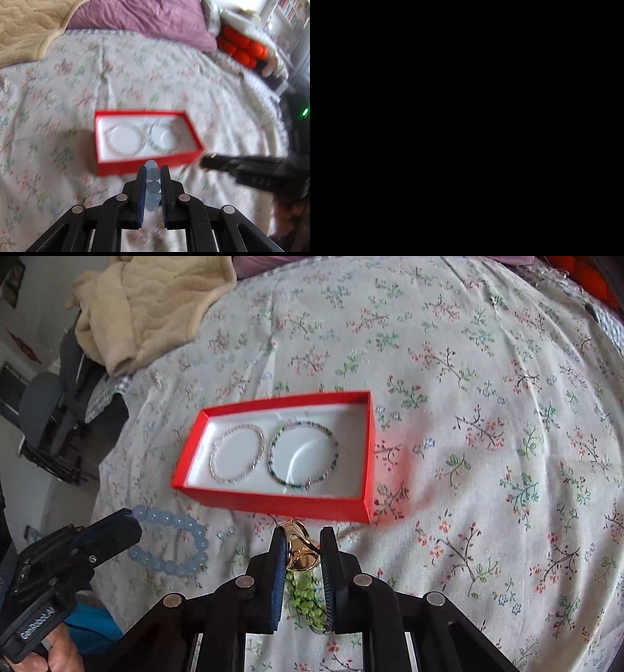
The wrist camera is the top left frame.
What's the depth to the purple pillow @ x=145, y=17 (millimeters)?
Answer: 480
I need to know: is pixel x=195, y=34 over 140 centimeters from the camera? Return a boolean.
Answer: false
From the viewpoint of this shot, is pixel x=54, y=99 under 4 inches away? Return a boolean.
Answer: false
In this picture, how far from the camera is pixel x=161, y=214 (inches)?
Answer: 8
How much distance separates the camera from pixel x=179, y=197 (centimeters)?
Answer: 7
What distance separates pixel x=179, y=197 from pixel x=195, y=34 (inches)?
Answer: 31
